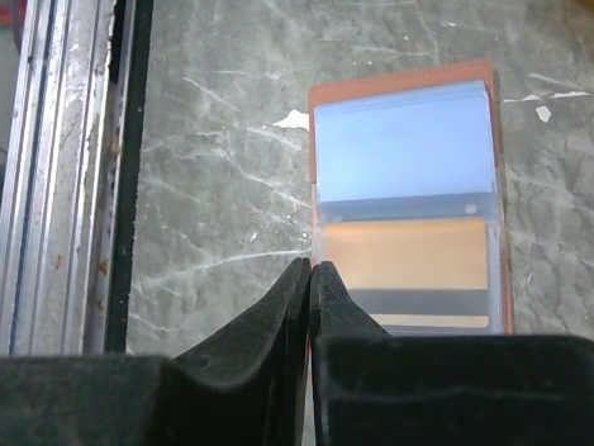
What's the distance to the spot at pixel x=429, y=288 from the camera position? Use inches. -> 9.8 in
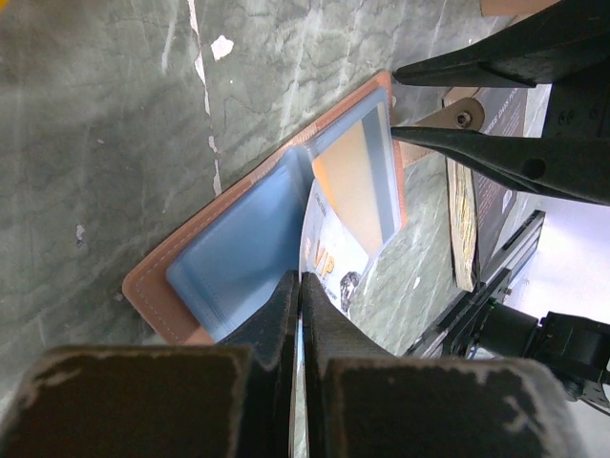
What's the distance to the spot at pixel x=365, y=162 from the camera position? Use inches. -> 7.3 in
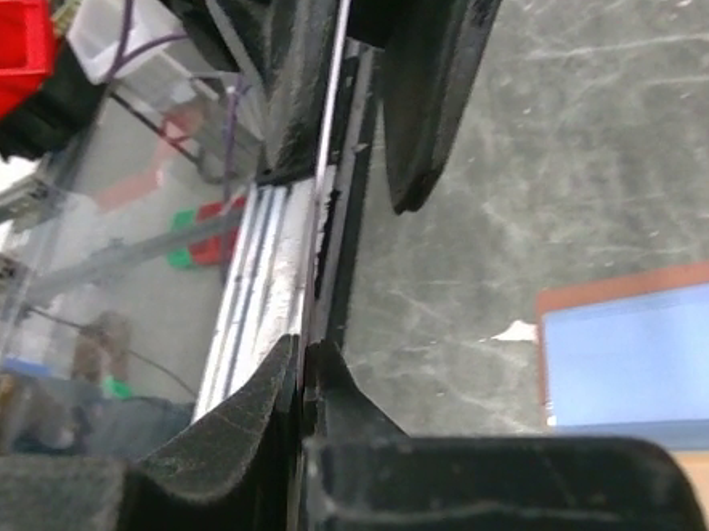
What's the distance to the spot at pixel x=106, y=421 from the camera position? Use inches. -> 20.6 in
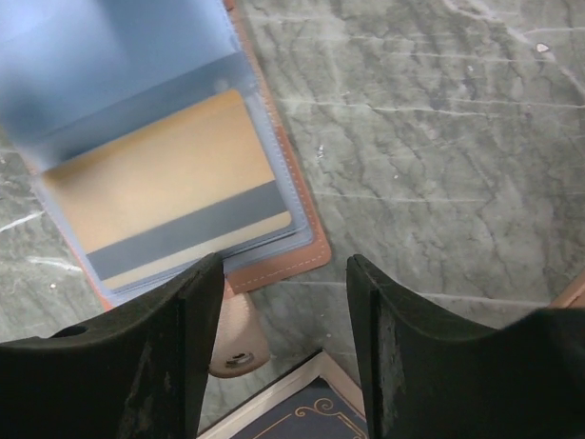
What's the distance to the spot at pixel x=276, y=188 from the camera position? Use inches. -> 5.6 in
